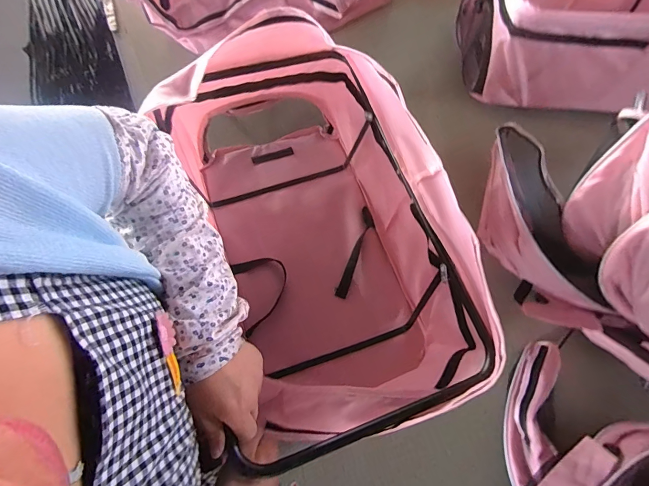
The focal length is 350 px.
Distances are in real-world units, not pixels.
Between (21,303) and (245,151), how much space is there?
57.9 centimetres

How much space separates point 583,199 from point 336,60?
45.3 centimetres

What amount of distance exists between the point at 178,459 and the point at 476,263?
0.366 metres

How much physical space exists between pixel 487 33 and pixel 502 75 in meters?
0.093

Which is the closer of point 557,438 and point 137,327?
point 137,327

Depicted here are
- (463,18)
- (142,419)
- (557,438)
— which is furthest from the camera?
(463,18)

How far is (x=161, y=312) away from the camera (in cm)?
31.5

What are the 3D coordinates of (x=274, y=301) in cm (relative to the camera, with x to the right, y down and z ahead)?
(-8.7, 10.2, 61.5)

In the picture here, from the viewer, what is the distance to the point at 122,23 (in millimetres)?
874

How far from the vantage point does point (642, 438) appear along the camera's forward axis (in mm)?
511

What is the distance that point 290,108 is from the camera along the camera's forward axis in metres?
0.904

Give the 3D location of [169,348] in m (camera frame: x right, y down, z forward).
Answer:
(-0.135, 0.092, 0.307)

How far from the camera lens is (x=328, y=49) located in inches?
22.01

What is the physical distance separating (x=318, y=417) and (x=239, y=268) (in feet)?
1.028

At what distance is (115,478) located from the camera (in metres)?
0.231

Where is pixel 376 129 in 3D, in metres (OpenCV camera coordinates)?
(0.083, -0.181, 0.548)

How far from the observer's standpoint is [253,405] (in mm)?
360

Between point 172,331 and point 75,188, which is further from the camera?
point 172,331

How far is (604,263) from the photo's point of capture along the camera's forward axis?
0.513 metres

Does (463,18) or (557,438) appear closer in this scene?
(557,438)

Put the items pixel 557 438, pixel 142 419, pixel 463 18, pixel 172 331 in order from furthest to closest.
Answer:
pixel 463 18 → pixel 557 438 → pixel 172 331 → pixel 142 419

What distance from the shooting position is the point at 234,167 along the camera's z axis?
72.2cm

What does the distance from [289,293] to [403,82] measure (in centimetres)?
64.4
